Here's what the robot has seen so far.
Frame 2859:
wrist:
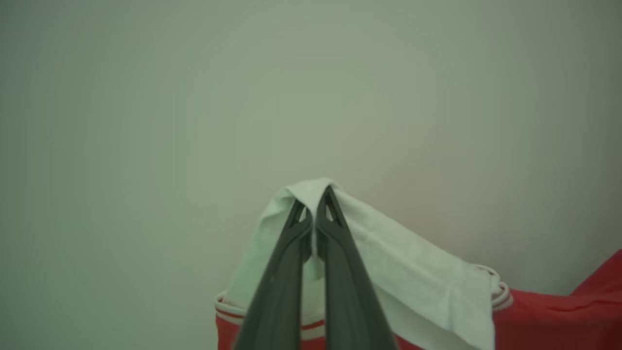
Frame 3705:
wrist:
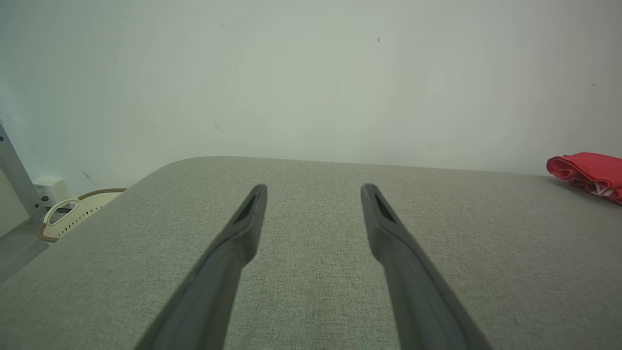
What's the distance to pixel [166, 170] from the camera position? About 429 mm
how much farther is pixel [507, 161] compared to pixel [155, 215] About 312 mm
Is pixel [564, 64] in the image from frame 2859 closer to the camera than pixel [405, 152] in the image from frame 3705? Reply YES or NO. YES
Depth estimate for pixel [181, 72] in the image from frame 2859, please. About 265 mm
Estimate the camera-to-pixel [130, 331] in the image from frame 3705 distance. About 175 mm
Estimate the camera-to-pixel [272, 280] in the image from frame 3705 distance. About 214 mm
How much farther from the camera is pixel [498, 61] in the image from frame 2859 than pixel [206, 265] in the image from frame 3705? 268 mm
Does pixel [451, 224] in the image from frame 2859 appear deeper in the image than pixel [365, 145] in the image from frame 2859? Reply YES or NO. YES
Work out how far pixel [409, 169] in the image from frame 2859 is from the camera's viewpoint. About 303 mm
